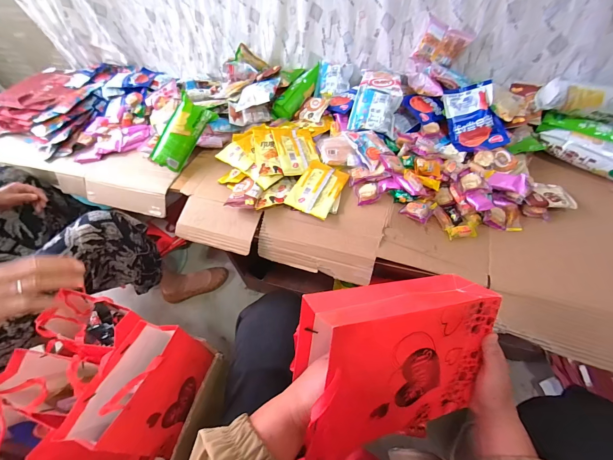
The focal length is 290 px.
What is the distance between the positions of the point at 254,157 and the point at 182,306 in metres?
0.73

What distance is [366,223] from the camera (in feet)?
2.04

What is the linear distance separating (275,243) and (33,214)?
836mm

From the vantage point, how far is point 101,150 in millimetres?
915

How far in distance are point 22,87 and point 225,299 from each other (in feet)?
3.87

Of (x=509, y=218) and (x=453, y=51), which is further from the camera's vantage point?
(x=453, y=51)

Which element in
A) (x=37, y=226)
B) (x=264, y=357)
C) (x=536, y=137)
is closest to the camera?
(x=264, y=357)

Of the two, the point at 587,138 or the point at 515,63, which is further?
the point at 515,63

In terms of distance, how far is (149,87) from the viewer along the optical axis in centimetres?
106.7

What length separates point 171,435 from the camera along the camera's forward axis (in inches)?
20.74

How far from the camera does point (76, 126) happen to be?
100.2cm

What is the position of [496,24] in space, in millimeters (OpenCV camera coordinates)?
(450, -489, 682)

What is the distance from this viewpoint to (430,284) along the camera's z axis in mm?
439

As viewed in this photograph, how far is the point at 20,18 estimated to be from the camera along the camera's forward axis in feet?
4.06

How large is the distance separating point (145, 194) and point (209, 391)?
0.56m

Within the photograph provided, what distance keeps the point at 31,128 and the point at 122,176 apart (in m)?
0.47

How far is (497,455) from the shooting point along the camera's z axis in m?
0.38

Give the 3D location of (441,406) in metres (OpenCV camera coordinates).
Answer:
(0.196, 0.256, 0.418)

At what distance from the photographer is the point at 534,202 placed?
2.041 feet

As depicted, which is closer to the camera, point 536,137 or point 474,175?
point 474,175

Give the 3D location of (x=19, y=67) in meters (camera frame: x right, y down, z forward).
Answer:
(-1.436, -0.814, 1.436)

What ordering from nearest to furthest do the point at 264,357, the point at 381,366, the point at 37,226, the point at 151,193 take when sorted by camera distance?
the point at 381,366, the point at 264,357, the point at 151,193, the point at 37,226

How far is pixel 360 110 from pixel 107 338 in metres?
0.75
